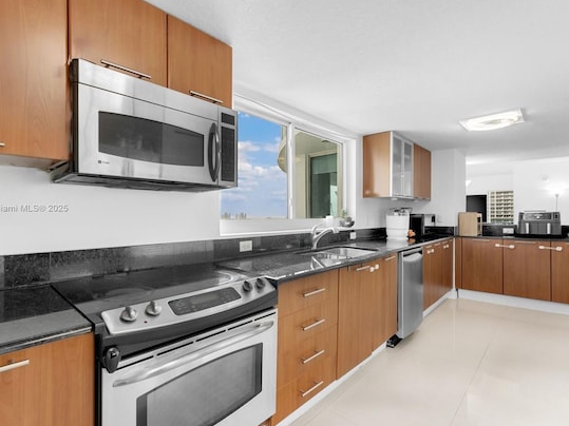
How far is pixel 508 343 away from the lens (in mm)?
3084

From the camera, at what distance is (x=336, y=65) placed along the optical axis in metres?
2.06

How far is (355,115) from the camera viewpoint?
10.2ft

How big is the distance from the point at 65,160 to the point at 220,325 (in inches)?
34.9

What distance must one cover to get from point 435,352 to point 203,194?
7.77 ft

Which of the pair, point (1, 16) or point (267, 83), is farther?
point (267, 83)

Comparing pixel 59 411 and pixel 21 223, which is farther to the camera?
pixel 21 223

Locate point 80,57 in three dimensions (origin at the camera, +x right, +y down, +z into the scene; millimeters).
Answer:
(-805, -614, 1229)

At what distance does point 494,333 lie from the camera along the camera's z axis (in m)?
3.32

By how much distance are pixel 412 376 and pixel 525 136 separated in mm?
3197

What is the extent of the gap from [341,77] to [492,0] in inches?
37.7

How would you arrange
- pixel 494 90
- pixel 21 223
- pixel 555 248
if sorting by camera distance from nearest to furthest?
pixel 21 223, pixel 494 90, pixel 555 248

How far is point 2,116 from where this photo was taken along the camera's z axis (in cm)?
104

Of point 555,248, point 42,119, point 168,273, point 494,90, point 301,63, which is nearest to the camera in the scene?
point 42,119

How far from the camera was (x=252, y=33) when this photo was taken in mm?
1690

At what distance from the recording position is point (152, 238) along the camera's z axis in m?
1.81

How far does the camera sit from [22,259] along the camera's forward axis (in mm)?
1342

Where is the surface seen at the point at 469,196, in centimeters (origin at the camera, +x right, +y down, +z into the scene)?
(490, -44, 882)

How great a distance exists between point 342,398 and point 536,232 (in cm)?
385

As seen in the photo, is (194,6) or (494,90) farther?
(494,90)

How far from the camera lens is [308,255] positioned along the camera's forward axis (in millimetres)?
2510

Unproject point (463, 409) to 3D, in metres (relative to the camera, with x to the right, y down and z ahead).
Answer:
(1.10, 1.21, 2.05)

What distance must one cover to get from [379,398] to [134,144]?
2.11 m
